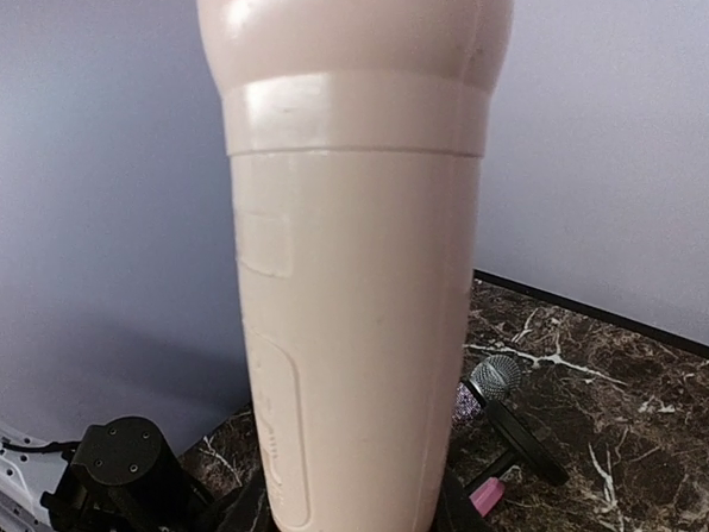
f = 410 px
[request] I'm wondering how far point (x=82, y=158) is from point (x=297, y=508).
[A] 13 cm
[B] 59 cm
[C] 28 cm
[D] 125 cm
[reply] [B] 59 cm
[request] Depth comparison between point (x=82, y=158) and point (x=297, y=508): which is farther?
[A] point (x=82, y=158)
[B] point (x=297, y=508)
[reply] [A] point (x=82, y=158)
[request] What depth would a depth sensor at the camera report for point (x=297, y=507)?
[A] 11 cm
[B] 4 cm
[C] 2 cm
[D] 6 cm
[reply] [D] 6 cm
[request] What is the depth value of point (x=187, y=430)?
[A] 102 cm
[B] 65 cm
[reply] [B] 65 cm
